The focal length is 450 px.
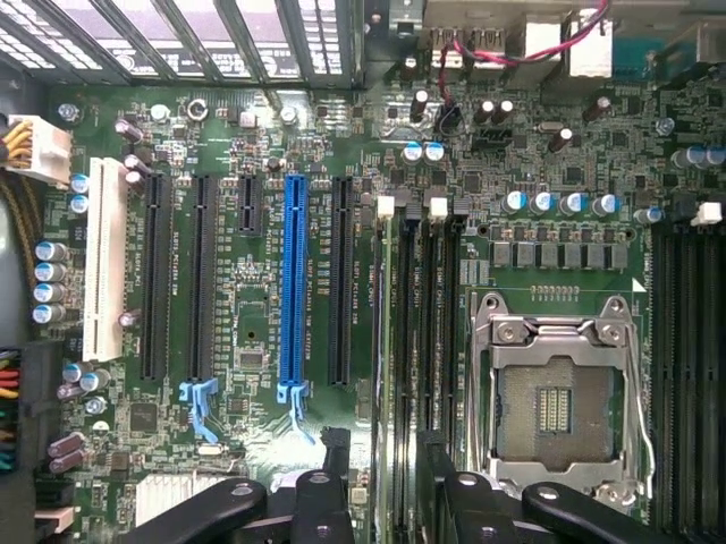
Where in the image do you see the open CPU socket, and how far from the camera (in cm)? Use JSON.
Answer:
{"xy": [556, 397], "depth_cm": 19.8}

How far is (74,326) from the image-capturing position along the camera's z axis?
0.655ft

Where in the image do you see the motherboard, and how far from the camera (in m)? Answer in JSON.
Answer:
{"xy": [248, 306], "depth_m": 0.202}

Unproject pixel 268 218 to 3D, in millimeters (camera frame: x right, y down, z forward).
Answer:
(-43, -27, 203)

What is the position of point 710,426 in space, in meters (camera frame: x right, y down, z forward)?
(0.156, 0.067, 0.198)

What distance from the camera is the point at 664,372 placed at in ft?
0.65

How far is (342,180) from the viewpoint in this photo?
19.4 centimetres

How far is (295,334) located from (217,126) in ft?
0.34

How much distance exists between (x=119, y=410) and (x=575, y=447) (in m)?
0.21

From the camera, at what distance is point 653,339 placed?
20.2 centimetres

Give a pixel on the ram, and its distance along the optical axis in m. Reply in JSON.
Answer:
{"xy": [386, 340], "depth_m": 0.195}

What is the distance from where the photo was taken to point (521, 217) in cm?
20.3

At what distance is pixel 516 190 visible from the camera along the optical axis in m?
0.20

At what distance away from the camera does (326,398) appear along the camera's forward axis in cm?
20.0

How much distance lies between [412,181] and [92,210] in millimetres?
139

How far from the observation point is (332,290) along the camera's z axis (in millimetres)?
199

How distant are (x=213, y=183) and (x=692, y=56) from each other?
0.21 m
